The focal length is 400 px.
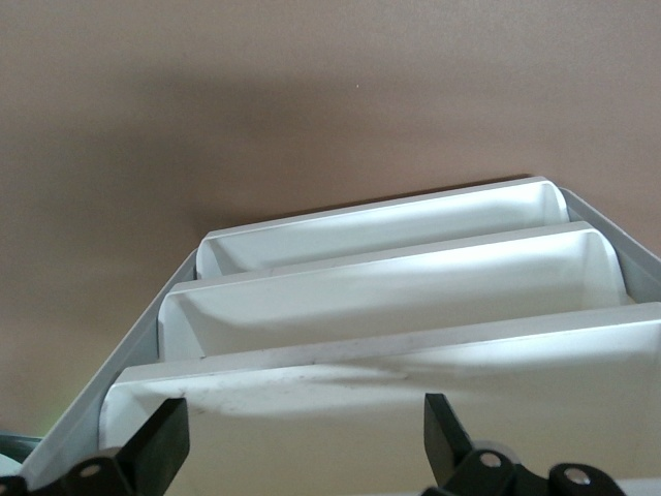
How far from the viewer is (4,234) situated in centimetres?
33.4

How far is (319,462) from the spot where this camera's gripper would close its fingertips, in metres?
0.055

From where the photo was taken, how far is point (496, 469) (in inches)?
3.90

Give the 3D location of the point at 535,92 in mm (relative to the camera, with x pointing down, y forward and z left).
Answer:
(-104, 258, -131)

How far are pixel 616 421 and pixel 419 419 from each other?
8.5 centimetres

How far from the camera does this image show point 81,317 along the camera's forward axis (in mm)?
376

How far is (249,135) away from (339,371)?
0.182 m

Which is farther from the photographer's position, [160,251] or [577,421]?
[160,251]

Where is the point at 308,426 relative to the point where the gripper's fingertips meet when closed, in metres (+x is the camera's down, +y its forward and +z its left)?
(0.021, 0.027, 0.002)

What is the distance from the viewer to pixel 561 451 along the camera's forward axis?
182mm

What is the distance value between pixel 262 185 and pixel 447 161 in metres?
0.136

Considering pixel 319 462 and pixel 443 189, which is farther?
pixel 443 189

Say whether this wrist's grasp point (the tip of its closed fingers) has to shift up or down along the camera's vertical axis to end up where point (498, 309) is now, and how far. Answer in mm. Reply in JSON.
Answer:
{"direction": "up", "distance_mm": 28}

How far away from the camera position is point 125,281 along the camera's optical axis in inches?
13.88

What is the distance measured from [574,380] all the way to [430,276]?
89mm

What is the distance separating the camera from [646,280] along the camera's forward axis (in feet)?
0.640

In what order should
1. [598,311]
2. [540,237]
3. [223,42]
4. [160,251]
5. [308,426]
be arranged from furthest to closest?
[160,251] → [223,42] → [540,237] → [308,426] → [598,311]

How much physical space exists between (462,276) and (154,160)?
0.232m

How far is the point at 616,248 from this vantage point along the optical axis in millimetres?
216

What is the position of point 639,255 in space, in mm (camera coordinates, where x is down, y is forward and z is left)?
(2, 205, -158)

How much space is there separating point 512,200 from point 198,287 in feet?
0.716

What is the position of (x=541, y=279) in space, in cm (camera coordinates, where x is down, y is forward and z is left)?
(1.5, 22.8, -11.9)

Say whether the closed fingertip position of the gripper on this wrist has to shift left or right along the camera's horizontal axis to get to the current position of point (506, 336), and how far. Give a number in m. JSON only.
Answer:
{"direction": "right", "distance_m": 0.082}

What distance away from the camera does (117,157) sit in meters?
0.296

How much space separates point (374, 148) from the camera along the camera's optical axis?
11.13 inches

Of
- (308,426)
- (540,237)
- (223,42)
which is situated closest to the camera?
(308,426)

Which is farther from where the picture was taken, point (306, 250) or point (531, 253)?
point (306, 250)
